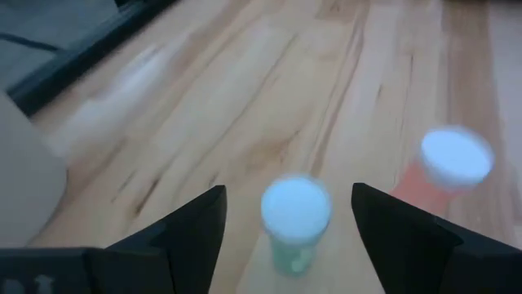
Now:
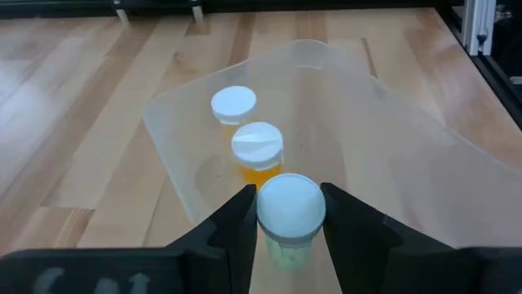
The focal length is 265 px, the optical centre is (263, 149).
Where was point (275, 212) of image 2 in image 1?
moved
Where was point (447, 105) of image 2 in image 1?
out of view
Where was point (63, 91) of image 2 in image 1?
[419, 69]
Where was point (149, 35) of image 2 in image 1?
[483, 16]
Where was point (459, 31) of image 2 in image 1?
out of view
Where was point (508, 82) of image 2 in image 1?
out of view
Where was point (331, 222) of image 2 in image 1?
on the gripper
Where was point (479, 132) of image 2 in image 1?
out of view
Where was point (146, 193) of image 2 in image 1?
out of view
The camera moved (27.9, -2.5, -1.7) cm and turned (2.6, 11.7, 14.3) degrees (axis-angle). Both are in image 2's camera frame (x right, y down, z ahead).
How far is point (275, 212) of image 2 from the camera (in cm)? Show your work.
Match in image 1: it moved, so can't triangulate
Depth: about 9.3 cm
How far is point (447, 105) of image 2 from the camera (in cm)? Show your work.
Match in image 1: out of view, so can't triangulate
Depth: about 22.8 cm
